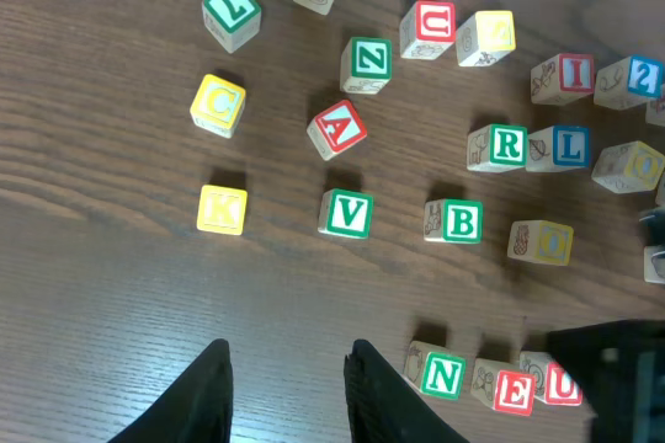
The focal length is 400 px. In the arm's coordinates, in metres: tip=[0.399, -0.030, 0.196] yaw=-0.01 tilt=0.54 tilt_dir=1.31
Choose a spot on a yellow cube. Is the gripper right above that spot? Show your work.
Yellow cube: at (224, 201)
Going straight down, the gripper lands at: (244, 284)
Gap right in the picture: about -0.015 m
Gap up in the picture: about 0.058 m
Picture right, in the arm's axes = (cos(yaw), sin(yaw)) = (cos(-0.01), sin(-0.01)) = (1.000, -0.010)
Picture up, in the arm's axes = (-sin(yaw), cos(yaw)) = (0.010, 1.000)
Move = gap right * picture right + gap up * picture up = -0.015 * (1.000, -0.010) + 0.058 * (0.010, 1.000) = (-0.014, 0.058) m
Goal = tip + move = (0.399, -0.030) + (-0.014, 0.058) = (0.385, 0.028) m
Length of the move = sqrt((-0.014)^2 + 0.058^2) = 0.060 m
Lined up (within 0.02 m)? 0.060 >= 0.02, so no
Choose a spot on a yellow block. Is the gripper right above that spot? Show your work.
Yellow block: at (495, 20)
Going straight down, the gripper lands at: (244, 284)
Gap right in the picture: about 0.181 m
Gap up in the picture: about 0.197 m
Picture right, in the arm's axes = (cos(yaw), sin(yaw)) = (cos(-0.01), sin(-0.01)) = (1.000, -0.010)
Picture up, in the arm's axes = (-sin(yaw), cos(yaw)) = (0.010, 1.000)
Move = gap right * picture right + gap up * picture up = 0.181 * (1.000, -0.010) + 0.197 * (0.010, 1.000) = (0.183, 0.195) m
Goal = tip + move = (0.399, -0.030) + (0.183, 0.195) = (0.582, 0.165) m
Length of the move = sqrt(0.183^2 + 0.195^2) = 0.267 m
Lined up (within 0.02 m)? 0.267 >= 0.02, so no
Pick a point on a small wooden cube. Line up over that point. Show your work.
Small wooden cube: at (366, 59)
Going straight down, the gripper lands at: (244, 284)
Gap right in the picture: about 0.082 m
Gap up in the picture: about 0.160 m
Picture right, in the arm's axes = (cos(yaw), sin(yaw)) = (cos(-0.01), sin(-0.01)) = (1.000, -0.010)
Picture up, in the arm's axes = (-sin(yaw), cos(yaw)) = (0.010, 1.000)
Move = gap right * picture right + gap up * picture up = 0.082 * (1.000, -0.010) + 0.160 * (0.010, 1.000) = (0.084, 0.159) m
Goal = tip + move = (0.399, -0.030) + (0.084, 0.159) = (0.483, 0.129) m
Length of the move = sqrt(0.084^2 + 0.159^2) = 0.180 m
Lined up before the move (within 0.02 m)? 0.180 >= 0.02, so no
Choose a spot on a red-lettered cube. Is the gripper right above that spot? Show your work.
Red-lettered cube: at (336, 128)
Going straight down, the gripper lands at: (244, 284)
Gap right in the picture: about 0.061 m
Gap up in the picture: about 0.110 m
Picture right, in the arm's axes = (cos(yaw), sin(yaw)) = (cos(-0.01), sin(-0.01)) = (1.000, -0.010)
Picture up, in the arm's axes = (-sin(yaw), cos(yaw)) = (0.010, 1.000)
Move = gap right * picture right + gap up * picture up = 0.061 * (1.000, -0.010) + 0.110 * (0.010, 1.000) = (0.062, 0.109) m
Goal = tip + move = (0.399, -0.030) + (0.062, 0.109) = (0.461, 0.079) m
Length of the move = sqrt(0.062^2 + 0.109^2) = 0.125 m
Lined up (within 0.02 m)? 0.125 >= 0.02, so no
